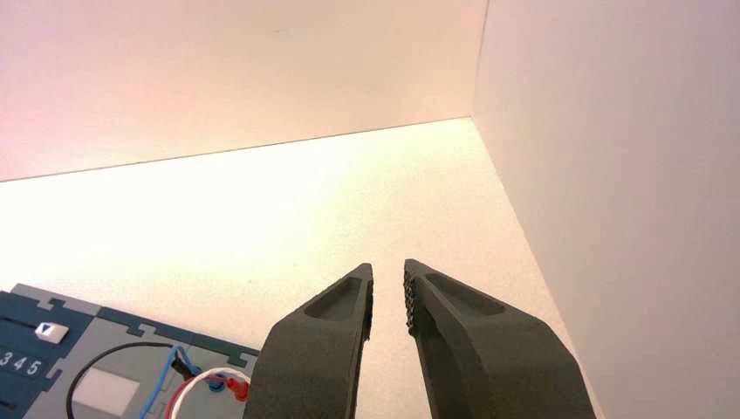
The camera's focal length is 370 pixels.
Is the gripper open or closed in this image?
The gripper is slightly open, with a narrow gap between its fingertips.
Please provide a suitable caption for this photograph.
A dark two-fingered gripper is positioned above a pale surface, near a blue-grey board with coloured wires.
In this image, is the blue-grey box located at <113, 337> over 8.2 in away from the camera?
yes
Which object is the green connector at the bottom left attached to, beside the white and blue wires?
The connector is red, not green; it is beside the dark blue-grey board.
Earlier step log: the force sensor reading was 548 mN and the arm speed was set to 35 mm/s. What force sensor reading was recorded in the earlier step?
548 mN
